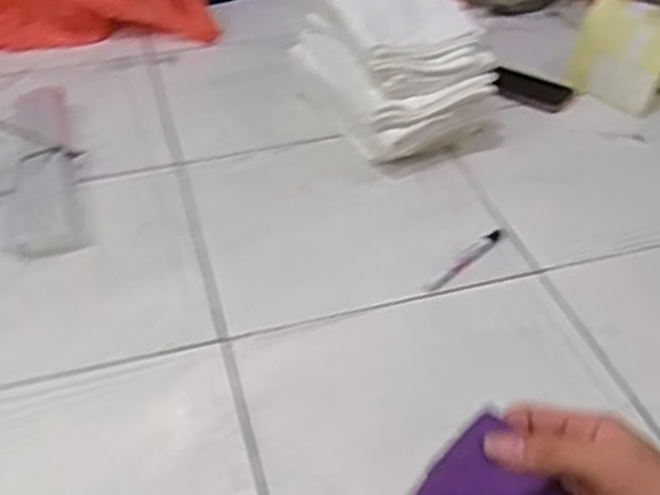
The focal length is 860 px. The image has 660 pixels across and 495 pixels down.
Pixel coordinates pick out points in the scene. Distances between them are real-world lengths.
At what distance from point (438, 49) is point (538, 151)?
0.23 metres

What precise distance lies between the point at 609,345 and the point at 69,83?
1058mm

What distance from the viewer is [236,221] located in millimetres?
1213

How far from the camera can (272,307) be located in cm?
106.4

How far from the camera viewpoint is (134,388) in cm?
96.5

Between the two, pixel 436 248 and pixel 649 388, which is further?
pixel 436 248

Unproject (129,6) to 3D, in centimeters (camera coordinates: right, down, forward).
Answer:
(-40.4, -48.6, 173.4)

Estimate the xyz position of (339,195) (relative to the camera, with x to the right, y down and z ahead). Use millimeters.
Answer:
(14, -76, 1248)

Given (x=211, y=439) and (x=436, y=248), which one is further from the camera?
(x=436, y=248)

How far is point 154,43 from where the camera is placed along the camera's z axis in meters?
1.72

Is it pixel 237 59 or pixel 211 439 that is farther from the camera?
pixel 237 59

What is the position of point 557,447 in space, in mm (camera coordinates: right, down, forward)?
(114, 100, 431)

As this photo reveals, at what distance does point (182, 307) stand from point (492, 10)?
1065 millimetres

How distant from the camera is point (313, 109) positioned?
1416mm

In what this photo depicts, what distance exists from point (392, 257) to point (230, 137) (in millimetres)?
389

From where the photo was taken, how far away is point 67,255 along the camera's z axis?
114.5 centimetres

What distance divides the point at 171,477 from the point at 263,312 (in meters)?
0.25

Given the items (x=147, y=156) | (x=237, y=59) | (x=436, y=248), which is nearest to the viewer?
(x=436, y=248)

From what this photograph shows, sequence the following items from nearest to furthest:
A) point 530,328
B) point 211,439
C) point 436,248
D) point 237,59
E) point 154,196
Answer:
point 211,439, point 530,328, point 436,248, point 154,196, point 237,59

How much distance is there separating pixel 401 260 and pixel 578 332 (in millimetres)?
249

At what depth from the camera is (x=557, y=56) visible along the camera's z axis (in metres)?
1.69

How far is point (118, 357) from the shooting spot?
101.2cm

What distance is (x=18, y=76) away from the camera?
1578 mm
